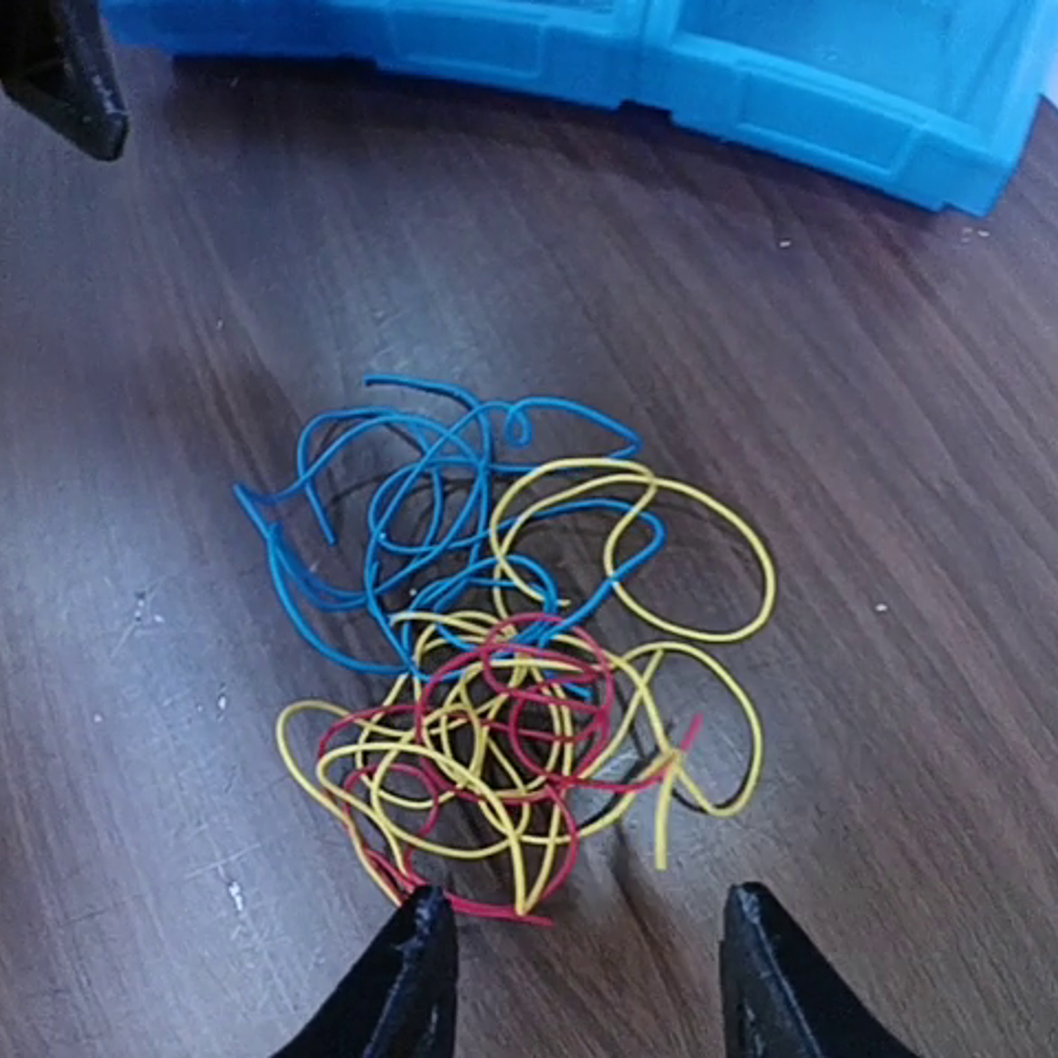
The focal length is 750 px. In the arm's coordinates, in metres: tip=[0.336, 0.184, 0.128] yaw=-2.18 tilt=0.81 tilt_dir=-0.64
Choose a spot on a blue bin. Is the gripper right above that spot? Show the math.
Blue bin: pixel (911, 60)
Spot straight below the gripper: (578, 869)
Error right in the picture ≈ 0.186 m
Error up in the picture ≈ 0.373 m
Picture right, in the arm's axes = (cos(yaw), sin(yaw)) = (cos(-2.18), sin(-2.18)) = (-0.572, -0.820)
Picture up, in the arm's axes = (-sin(yaw), cos(yaw)) = (0.820, -0.572)
Move = error right × picture right + error up × picture up = 0.186 × (-0.572, -0.820) + 0.373 × (0.820, -0.572) = (0.199, -0.366) m
Goal = tip + move = (0.336, 0.184) + (0.199, -0.366) = (0.535, -0.182) m
Distance to move = √(0.199² + (-0.366)²) = 0.417 m
Lined up (within 0.02 m)? 0.417 ≥ 0.02, so no
